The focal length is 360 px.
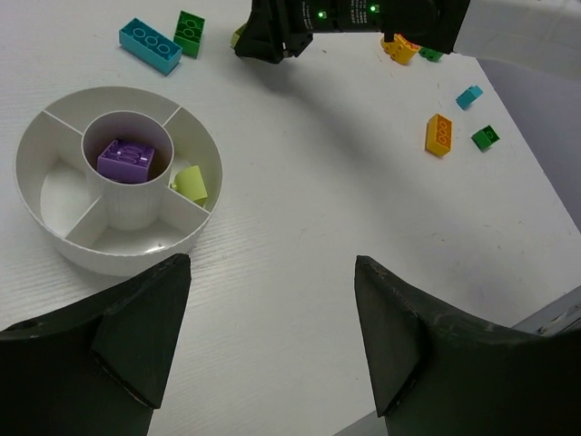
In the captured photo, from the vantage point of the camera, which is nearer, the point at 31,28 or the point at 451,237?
the point at 31,28

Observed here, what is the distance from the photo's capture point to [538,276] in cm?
55.4

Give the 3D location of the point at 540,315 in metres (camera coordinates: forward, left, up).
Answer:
(0.525, -0.383, -0.140)

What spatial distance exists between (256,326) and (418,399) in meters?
0.295

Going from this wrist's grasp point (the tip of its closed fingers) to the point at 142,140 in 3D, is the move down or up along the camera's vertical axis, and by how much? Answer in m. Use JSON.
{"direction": "up", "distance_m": 0.082}

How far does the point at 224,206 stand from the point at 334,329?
0.181 m

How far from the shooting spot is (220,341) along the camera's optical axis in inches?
13.44

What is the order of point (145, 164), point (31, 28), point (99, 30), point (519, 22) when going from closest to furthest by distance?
point (145, 164) < point (519, 22) < point (31, 28) < point (99, 30)

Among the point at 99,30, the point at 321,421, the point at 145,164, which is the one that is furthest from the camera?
the point at 99,30

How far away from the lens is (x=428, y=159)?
557 millimetres

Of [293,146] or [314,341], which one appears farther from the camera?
[293,146]

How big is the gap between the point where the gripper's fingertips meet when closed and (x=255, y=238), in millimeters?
247

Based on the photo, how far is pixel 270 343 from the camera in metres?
0.359

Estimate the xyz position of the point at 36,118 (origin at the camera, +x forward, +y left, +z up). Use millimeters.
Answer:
(260, 182, 76)

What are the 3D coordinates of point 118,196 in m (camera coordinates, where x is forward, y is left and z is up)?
(0.255, 0.119, 0.018)

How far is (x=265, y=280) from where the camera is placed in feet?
1.252

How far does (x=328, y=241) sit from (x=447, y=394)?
14.40 inches

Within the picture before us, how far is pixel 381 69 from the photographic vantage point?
598 mm

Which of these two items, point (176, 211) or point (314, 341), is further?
point (314, 341)

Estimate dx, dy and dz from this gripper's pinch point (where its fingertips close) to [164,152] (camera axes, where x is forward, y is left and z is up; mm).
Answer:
(128, 87, 71)

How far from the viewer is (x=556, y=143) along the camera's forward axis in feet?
2.262

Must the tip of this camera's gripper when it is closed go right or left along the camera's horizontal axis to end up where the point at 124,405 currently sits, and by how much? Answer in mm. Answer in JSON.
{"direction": "left", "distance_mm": 35}

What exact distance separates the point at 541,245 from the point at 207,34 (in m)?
0.617

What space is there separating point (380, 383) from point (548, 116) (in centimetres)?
80.5

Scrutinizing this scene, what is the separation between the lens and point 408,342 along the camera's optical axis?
0.083 metres

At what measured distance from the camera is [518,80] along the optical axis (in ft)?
2.376

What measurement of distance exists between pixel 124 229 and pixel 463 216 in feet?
1.541
